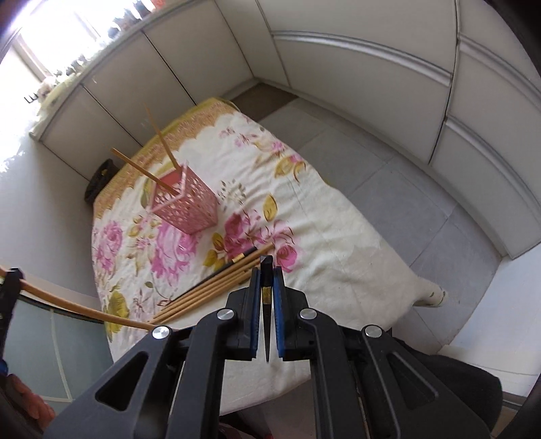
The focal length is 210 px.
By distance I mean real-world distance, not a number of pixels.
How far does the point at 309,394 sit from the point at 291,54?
1186 millimetres

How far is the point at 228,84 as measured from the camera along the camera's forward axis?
105.0 centimetres

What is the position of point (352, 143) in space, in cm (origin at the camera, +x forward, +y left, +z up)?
(72.5, -33.3, 31.3)

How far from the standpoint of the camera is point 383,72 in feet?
1.29

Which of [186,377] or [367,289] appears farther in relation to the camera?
[367,289]

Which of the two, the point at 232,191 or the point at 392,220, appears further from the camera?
the point at 392,220

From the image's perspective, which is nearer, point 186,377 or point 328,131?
point 186,377

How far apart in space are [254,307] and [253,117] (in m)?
1.09

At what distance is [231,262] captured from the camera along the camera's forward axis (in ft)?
1.03

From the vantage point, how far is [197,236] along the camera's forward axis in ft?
1.19

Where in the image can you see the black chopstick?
(266, 290)

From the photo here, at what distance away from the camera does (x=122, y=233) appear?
1.510 feet

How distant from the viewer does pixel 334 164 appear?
2.329ft

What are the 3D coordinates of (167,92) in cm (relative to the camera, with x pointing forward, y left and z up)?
(88.2, 54.8, 72.0)

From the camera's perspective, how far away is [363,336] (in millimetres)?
63

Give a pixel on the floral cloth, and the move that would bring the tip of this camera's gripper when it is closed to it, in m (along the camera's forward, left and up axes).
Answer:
[338, 220], offset (0.155, -0.100, 0.041)

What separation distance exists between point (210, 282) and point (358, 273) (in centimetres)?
21.8

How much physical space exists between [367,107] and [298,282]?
2.070 feet

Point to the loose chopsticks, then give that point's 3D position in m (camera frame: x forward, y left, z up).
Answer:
(205,286), at (0.311, 0.099, -0.101)

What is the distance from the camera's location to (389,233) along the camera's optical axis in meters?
0.55
